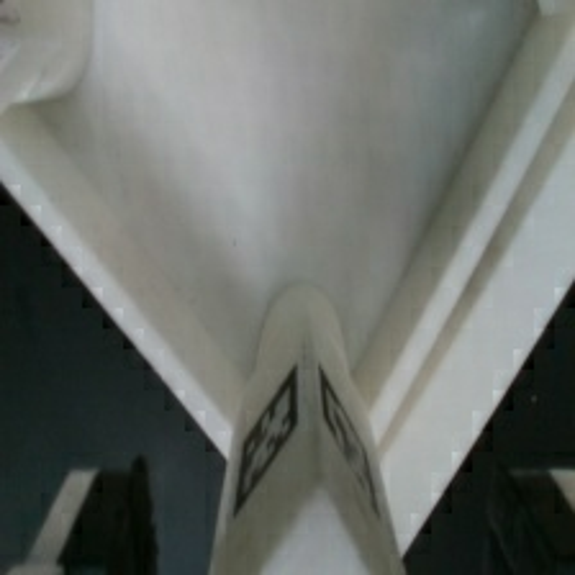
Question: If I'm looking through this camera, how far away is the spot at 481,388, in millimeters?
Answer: 132 millimeters.

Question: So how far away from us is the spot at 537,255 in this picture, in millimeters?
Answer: 125 millimeters.

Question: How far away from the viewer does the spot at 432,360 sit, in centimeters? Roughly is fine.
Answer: 13 centimeters.

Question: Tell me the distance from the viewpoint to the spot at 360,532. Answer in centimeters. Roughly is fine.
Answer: 7 centimeters.

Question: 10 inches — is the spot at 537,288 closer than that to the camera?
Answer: Yes.

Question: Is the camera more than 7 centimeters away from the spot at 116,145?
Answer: Yes.

